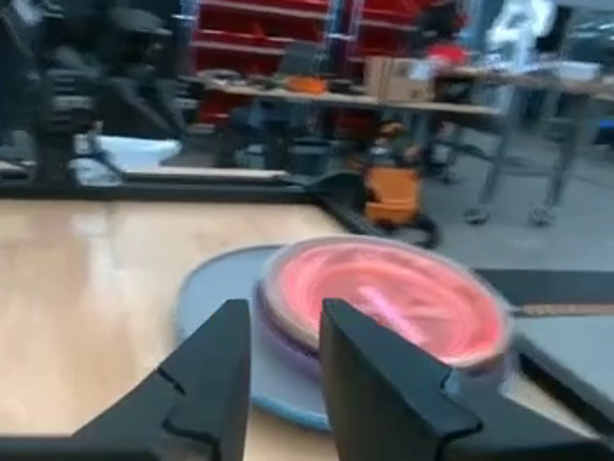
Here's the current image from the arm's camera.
Query: Tell me how far into the scene the spot at (249,153) sits, measured from the camera.
Result: Roughly 3.1 metres
Query: What depth would a depth sensor at the camera report for the spot at (300,54)?
Result: Roughly 3.6 metres
Query: Is the spot at (91,33) out past 1 metre from the camera? Reply YES or NO.
Result: NO
Query: For the spot at (427,141) and the spot at (80,167), whose distance to the camera is larger?
Result: The spot at (427,141)
Query: Please give distance of the spot at (336,96) from the spot at (133,93).
Result: Roughly 2.8 metres
Query: Work out how far the spot at (336,96) is from the camera's viewpoint.
Result: Roughly 3.3 metres
